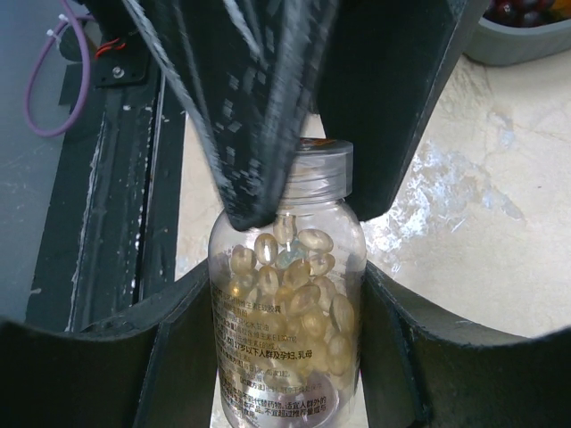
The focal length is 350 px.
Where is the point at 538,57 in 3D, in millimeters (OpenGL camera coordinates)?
(259, 171, -365)

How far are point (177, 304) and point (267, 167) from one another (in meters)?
0.044

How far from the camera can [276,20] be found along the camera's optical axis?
0.061 meters

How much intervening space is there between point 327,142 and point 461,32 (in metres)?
0.046

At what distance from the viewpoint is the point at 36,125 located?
0.435 m

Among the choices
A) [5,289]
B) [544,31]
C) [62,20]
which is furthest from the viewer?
[62,20]

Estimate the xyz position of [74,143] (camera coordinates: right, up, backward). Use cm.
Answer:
(-26.1, 9.1, -41.5)

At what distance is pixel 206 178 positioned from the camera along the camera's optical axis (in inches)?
15.12

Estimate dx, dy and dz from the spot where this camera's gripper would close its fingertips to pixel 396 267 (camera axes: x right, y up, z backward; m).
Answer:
(0.097, -0.027, -0.174)

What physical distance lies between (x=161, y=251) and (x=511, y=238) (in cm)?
34.1

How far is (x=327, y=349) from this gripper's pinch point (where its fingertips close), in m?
0.053

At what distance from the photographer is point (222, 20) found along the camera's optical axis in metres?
0.069

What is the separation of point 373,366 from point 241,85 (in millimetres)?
87

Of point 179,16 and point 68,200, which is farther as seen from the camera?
point 68,200

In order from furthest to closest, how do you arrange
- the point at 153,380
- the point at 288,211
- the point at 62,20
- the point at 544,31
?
the point at 62,20 → the point at 544,31 → the point at 288,211 → the point at 153,380

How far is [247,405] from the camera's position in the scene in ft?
0.347

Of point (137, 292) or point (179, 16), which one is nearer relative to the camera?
point (179, 16)

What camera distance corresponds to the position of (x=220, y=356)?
0.369 feet

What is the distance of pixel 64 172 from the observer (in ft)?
1.318

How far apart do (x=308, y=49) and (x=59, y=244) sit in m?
0.401

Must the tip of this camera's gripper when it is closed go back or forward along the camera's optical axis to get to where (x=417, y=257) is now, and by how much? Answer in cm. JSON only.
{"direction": "forward", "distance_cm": 17.5}

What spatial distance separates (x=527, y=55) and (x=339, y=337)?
397 millimetres

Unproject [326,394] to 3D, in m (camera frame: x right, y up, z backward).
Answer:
(0.010, -0.053, -0.105)

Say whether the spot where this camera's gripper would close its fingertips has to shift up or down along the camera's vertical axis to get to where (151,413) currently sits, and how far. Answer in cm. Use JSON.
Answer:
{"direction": "down", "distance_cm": 2.1}

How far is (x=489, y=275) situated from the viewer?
1.017 feet

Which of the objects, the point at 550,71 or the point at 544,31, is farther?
the point at 550,71

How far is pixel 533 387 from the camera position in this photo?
0.139 ft
